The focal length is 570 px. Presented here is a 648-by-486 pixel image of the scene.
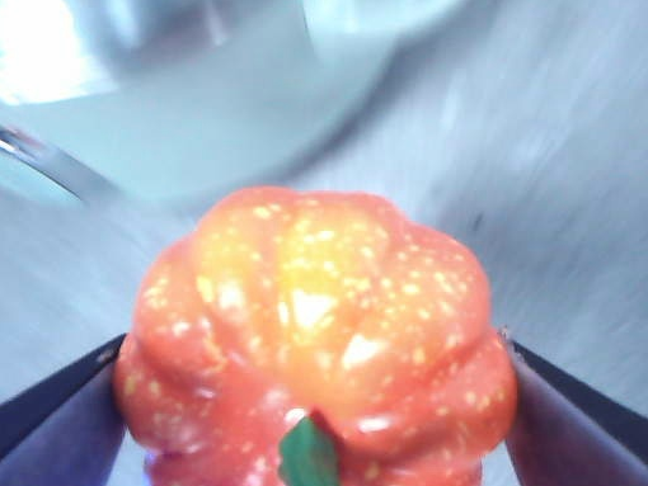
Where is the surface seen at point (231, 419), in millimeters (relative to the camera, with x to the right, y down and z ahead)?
(-16, 31, 100)

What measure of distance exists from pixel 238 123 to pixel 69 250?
140 millimetres

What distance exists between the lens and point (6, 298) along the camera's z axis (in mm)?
289

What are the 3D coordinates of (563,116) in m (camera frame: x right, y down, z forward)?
(0.115, -0.061, 0.279)

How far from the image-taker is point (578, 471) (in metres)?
0.100

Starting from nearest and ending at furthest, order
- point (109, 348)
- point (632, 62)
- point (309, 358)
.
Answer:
point (309, 358) < point (109, 348) < point (632, 62)

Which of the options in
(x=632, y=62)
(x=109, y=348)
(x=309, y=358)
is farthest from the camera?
(x=632, y=62)

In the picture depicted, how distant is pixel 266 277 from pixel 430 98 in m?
0.213

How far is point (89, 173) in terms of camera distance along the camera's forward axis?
0.691ft

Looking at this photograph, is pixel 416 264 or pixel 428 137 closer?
pixel 416 264

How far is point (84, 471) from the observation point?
10.5 centimetres

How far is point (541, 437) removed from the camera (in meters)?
0.108

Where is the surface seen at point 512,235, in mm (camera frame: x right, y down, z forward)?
(90, -4, 274)

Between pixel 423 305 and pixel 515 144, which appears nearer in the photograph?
pixel 423 305

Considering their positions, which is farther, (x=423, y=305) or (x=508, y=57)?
(x=508, y=57)

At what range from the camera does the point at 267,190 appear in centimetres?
11.2

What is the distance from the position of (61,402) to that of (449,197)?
0.706 feet

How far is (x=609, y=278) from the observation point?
0.269 metres

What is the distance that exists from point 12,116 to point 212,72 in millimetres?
61

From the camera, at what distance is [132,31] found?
0.500 feet

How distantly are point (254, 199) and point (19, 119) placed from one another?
0.341 feet

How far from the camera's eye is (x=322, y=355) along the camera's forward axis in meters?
0.093

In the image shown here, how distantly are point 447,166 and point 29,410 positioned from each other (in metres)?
0.227
